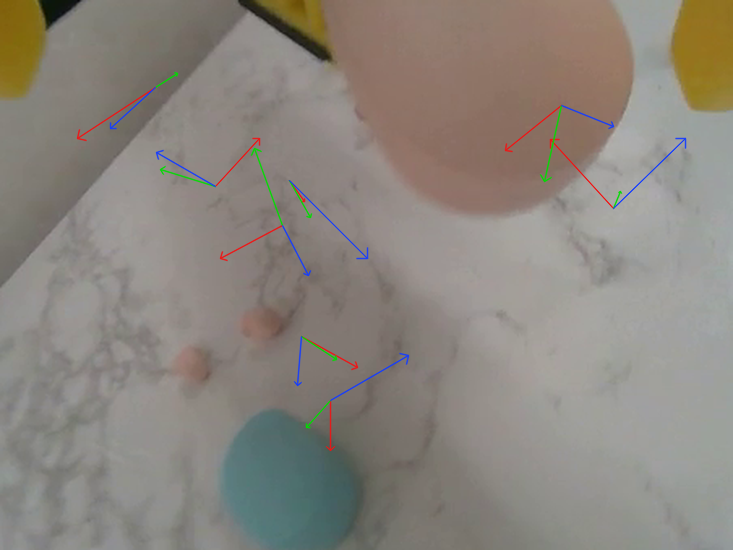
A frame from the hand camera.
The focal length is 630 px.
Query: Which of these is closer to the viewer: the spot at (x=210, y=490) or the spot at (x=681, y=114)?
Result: The spot at (x=681, y=114).
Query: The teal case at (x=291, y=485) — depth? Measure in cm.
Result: Roughly 21.8 cm.
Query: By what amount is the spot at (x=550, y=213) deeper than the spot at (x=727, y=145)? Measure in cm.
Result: Roughly 3.2 cm.
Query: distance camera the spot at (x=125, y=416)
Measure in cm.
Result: Roughly 36.0 cm.
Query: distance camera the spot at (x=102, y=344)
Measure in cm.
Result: Roughly 42.9 cm.
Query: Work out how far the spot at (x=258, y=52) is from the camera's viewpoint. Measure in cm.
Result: Roughly 56.4 cm.
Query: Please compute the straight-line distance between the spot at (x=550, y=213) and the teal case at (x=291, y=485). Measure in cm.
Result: Roughly 14.0 cm.
